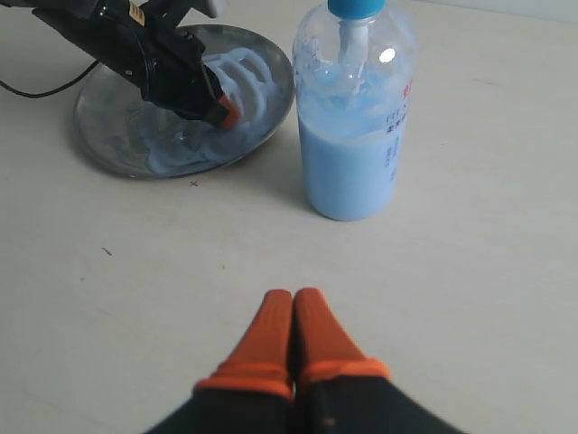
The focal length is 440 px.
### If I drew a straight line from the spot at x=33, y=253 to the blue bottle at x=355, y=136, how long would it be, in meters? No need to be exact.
0.33 meters

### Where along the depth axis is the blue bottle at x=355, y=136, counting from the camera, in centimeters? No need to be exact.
32 centimeters

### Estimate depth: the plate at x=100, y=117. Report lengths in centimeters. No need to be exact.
53 centimeters

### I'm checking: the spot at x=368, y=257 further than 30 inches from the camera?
No

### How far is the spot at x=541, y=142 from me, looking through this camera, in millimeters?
450 millimeters

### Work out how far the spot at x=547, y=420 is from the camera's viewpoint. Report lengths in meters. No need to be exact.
0.31 meters

